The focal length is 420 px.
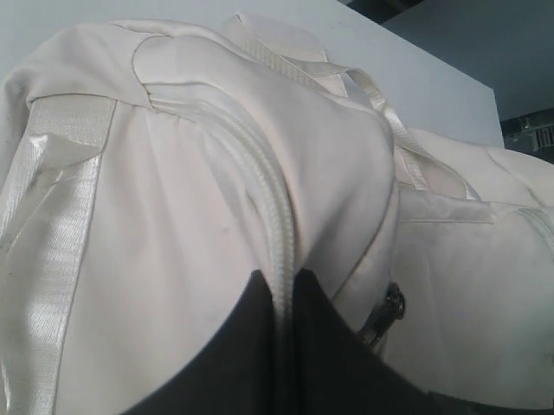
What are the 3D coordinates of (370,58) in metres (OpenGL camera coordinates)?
(0.123, 0.169, -0.554)

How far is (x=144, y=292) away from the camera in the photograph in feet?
0.79

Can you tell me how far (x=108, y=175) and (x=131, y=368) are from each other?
110 millimetres

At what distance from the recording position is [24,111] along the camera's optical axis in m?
0.25

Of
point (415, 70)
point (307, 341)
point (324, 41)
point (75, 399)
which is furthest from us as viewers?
point (415, 70)

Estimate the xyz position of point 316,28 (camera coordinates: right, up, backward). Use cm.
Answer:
(4.6, 18.1, -48.5)

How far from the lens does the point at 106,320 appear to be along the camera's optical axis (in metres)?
0.23

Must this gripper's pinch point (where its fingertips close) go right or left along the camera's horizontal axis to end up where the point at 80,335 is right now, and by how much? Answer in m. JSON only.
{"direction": "left", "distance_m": 0.103}

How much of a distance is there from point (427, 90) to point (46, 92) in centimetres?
54.4

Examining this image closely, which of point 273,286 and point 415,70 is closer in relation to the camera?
point 273,286

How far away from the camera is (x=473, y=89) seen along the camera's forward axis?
0.79m

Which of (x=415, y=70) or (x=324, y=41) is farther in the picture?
(x=415, y=70)

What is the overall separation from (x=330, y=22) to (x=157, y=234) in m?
0.37

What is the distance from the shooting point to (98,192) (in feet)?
0.83

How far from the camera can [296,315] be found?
3.60 inches

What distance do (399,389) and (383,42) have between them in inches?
23.07

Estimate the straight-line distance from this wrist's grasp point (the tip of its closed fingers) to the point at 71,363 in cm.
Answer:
15.4

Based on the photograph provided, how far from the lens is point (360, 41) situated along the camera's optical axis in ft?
1.79

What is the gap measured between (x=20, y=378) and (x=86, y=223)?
8.2 cm

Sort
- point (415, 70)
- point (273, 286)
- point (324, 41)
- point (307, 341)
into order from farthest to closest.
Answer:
point (415, 70), point (324, 41), point (273, 286), point (307, 341)

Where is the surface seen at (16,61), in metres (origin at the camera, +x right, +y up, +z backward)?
(-0.152, 0.075, -0.254)

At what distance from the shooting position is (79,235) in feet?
0.79

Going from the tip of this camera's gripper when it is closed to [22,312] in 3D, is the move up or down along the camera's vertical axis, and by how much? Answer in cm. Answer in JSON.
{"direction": "down", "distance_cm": 3.2}

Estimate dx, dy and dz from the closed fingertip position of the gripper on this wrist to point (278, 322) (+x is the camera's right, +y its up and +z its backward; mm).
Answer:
(-1, 2, 25)

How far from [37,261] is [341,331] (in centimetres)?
20.3

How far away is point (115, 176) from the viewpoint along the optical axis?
258 millimetres
